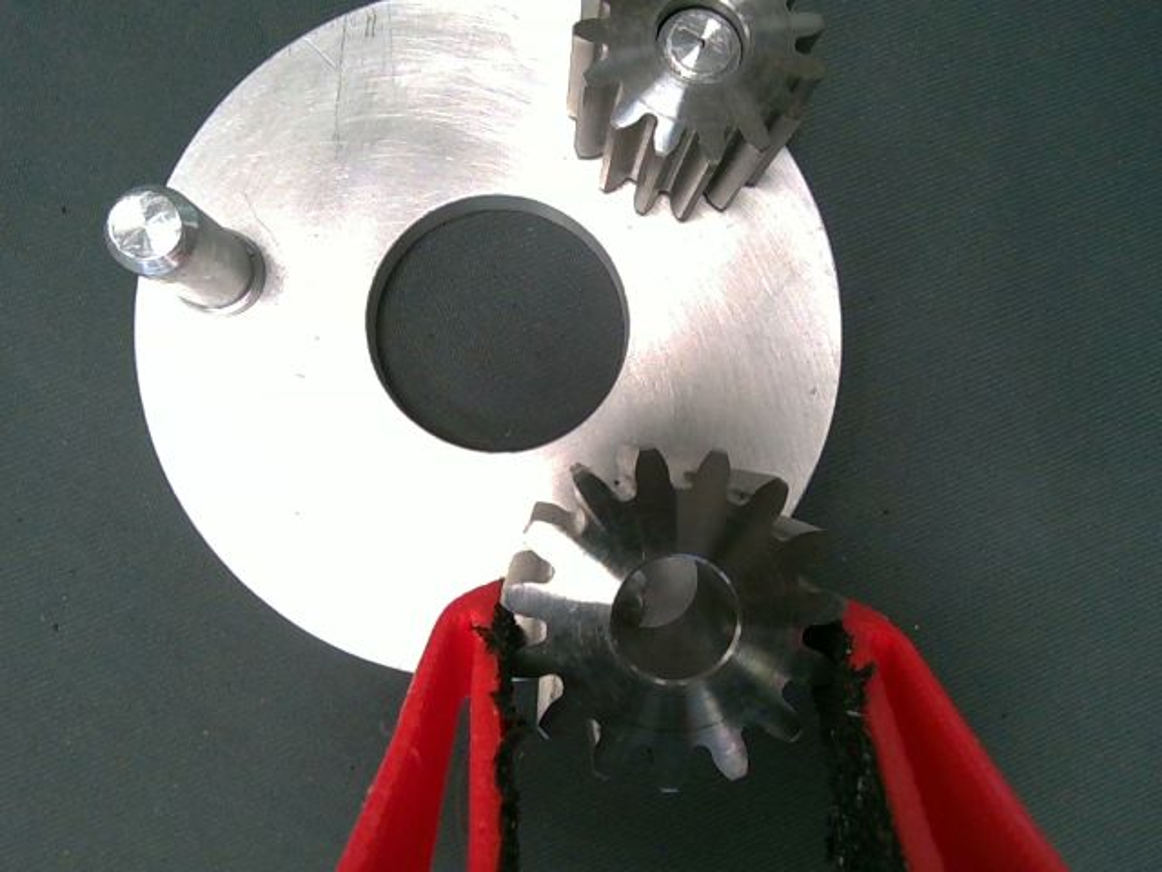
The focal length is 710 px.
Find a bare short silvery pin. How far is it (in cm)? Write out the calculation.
Pixel: (173, 246)
Edge pixels: (115, 205), (248, 294)
Size in pixels = √((248 − 115)² + (294 − 205)²) = 160 px
True size ≈ 2.6 cm
Distance = focal length × true size ÷ size in pixels = 710 × 2.6 ÷ 160 = 11.5 cm
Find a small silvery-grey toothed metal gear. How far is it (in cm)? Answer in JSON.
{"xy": [667, 636], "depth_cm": 8.3}
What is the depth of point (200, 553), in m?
0.13
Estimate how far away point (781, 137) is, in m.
0.12
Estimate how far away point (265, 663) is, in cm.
13.4
